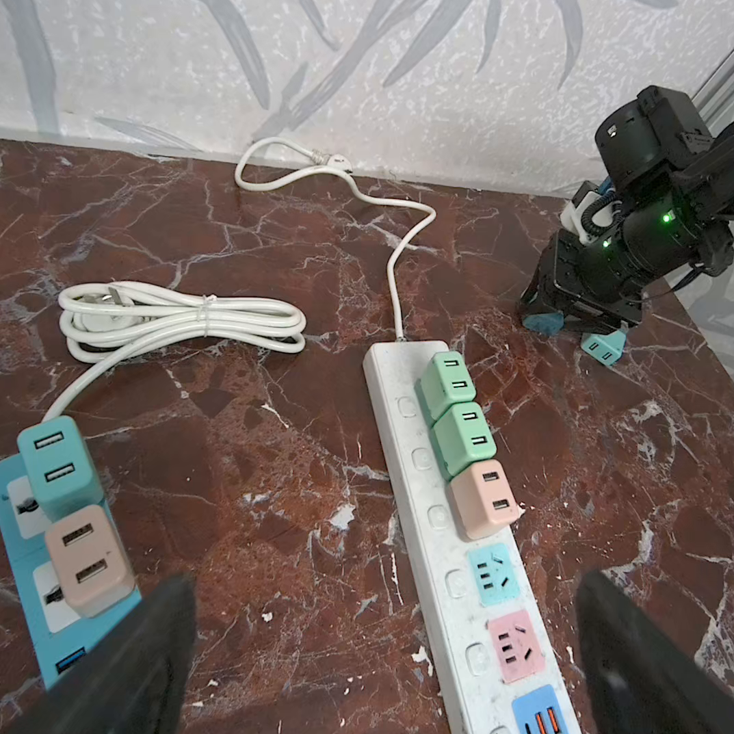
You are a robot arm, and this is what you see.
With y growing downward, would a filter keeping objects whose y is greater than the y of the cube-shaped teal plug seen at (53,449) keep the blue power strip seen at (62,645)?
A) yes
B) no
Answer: A
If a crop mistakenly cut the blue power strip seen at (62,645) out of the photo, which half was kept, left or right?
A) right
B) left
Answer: A
